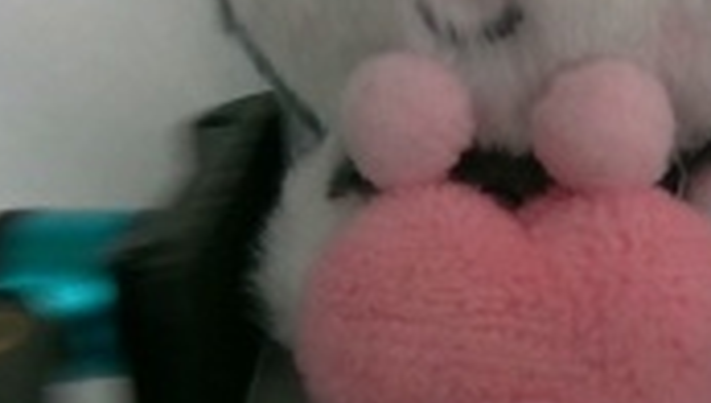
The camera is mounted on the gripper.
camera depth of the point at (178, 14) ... 4.6 in
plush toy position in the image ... (528, 100)
